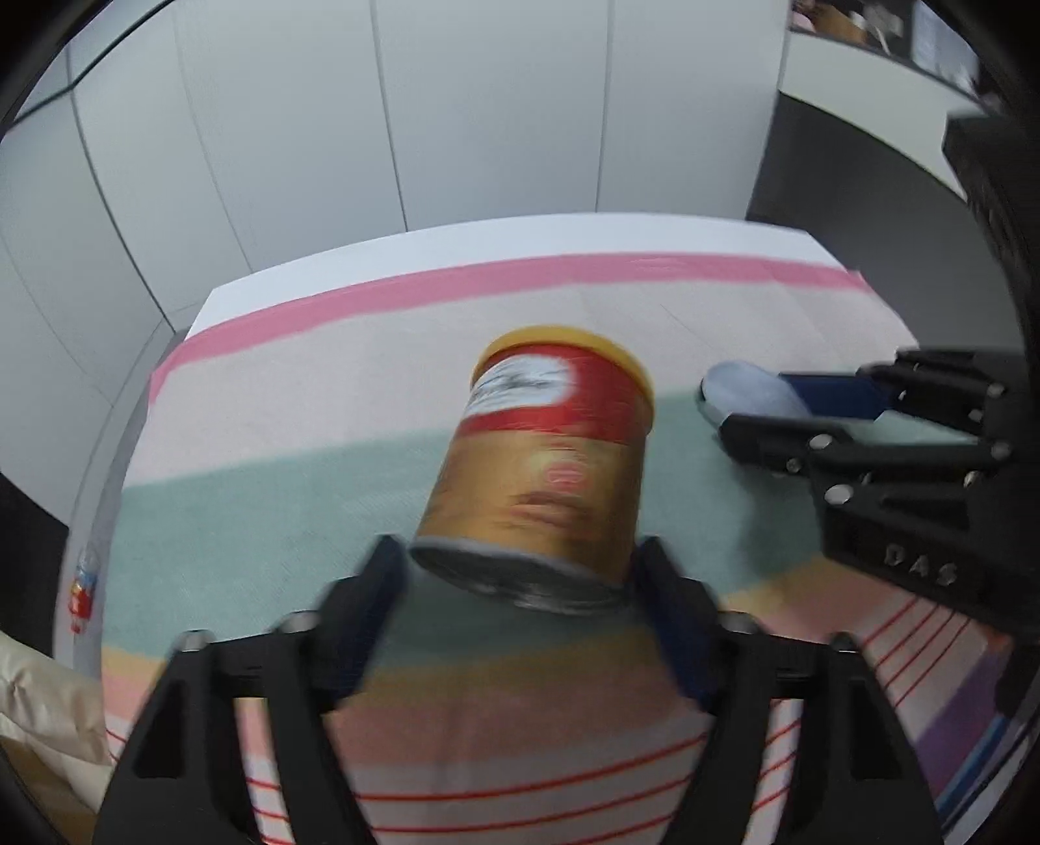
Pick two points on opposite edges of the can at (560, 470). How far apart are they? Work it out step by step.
Real size: about 4.8 cm
Edge pixels: (452, 438), (639, 494)
Size in pixels = sqrt((639 - 452)^2 + (494 - 438)^2) = 195 px
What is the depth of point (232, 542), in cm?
11.9
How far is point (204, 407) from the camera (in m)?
0.157
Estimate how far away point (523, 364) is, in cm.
10.0
